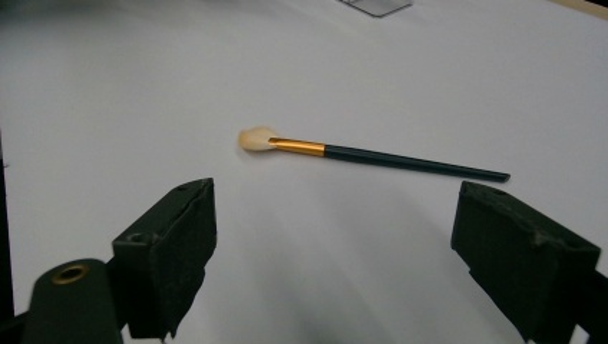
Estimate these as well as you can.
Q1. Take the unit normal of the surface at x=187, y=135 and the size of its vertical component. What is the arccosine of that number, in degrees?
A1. 0°

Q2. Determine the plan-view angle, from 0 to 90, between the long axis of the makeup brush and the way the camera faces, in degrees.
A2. 78°

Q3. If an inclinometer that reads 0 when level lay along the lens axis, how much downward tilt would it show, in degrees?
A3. 50°

